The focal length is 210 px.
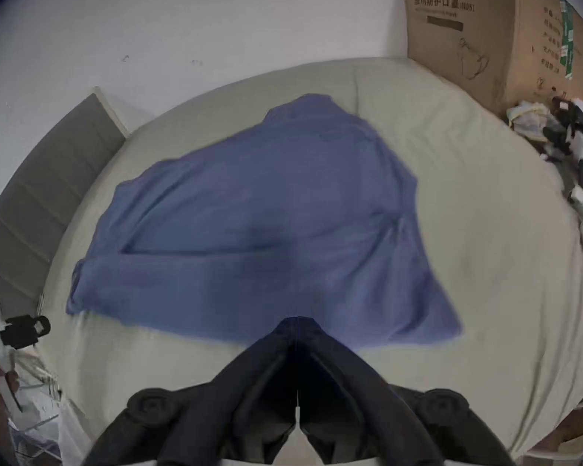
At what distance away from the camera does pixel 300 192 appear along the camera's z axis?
278mm

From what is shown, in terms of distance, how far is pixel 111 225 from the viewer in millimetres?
379

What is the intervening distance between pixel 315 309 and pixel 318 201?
13.4cm

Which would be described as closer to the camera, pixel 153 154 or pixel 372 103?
pixel 372 103

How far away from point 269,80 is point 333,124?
1.569ft

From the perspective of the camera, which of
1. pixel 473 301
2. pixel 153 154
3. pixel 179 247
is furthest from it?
pixel 153 154

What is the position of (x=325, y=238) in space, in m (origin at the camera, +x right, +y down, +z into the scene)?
(0.038, 0.006, 0.230)

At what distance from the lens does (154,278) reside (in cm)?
25.9

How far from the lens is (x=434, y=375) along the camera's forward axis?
5.01 inches

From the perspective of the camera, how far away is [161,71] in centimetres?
66.9

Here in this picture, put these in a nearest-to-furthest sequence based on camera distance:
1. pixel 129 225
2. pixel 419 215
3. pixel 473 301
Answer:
pixel 473 301 < pixel 419 215 < pixel 129 225

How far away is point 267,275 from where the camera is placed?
22.2 centimetres

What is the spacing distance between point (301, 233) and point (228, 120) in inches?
16.81

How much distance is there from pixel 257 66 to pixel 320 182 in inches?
31.78

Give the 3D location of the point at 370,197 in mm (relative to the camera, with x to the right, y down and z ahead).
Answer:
(98, -44, 246)

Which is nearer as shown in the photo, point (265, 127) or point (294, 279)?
point (294, 279)

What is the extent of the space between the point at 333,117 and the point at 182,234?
0.342 metres

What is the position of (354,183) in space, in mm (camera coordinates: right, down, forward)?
(82, -64, 264)

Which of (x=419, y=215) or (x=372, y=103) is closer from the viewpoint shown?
(x=419, y=215)

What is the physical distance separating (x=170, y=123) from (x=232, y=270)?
0.743 meters

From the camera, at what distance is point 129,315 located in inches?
9.14

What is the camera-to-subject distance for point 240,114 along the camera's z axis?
1.606 feet

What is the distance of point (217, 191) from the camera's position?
0.324 metres
